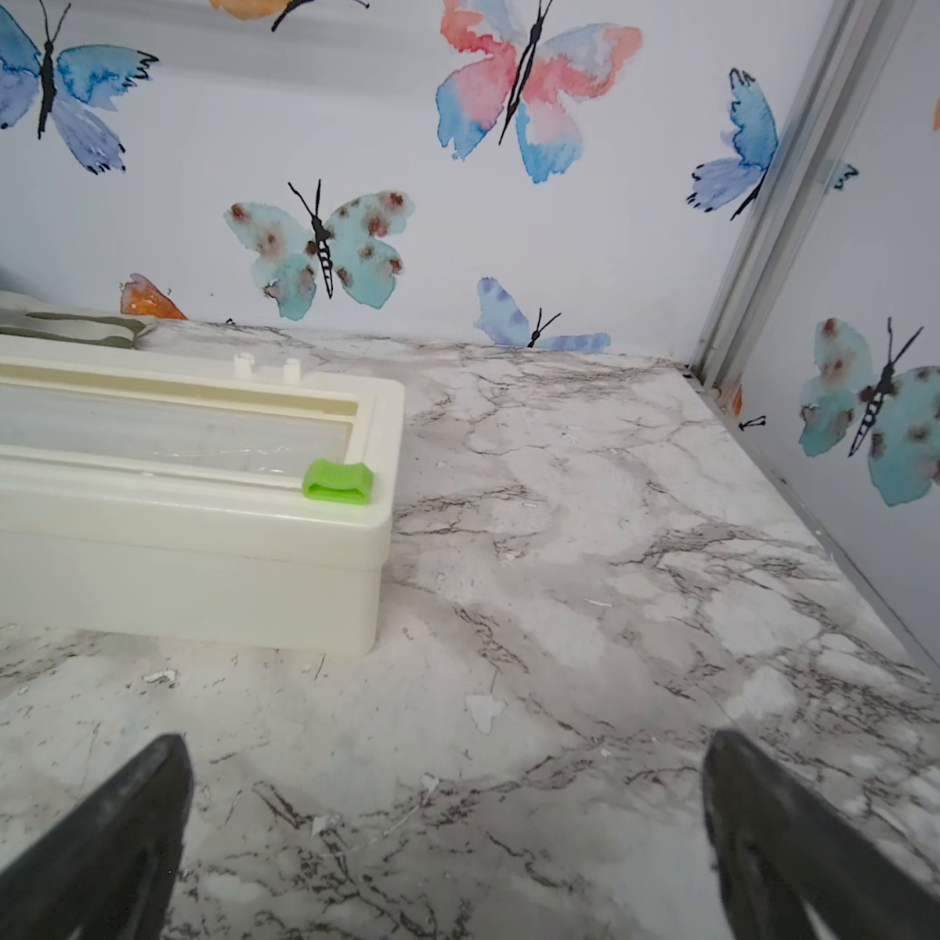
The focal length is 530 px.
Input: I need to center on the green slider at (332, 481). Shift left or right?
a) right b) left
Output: b) left
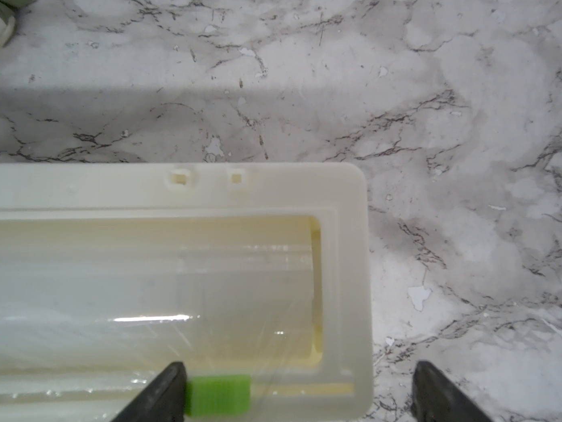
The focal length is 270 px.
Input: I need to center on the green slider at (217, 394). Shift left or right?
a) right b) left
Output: b) left
